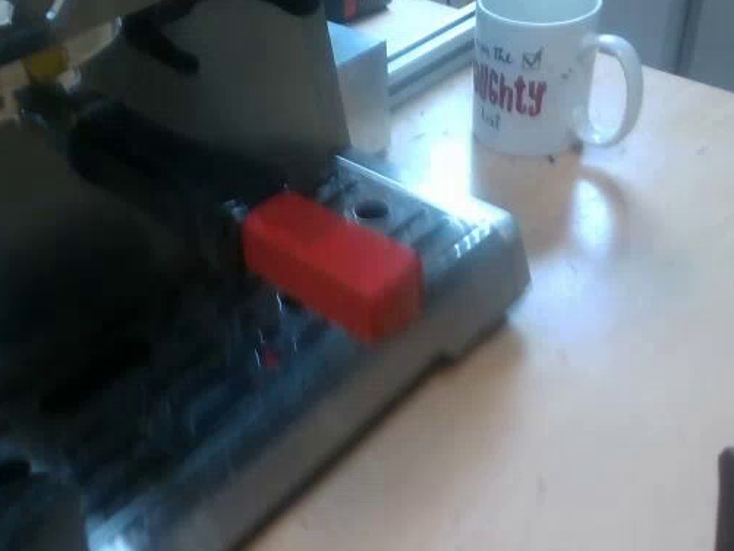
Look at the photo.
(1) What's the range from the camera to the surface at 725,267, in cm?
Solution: Roughly 51.5 cm
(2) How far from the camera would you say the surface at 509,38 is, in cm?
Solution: Roughly 57.4 cm
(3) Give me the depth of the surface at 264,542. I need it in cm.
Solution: Roughly 38.0 cm
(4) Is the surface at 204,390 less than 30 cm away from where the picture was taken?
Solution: Nope
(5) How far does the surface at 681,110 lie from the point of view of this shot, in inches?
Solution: Roughly 25.9 in
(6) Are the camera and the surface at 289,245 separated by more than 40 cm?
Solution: Nope
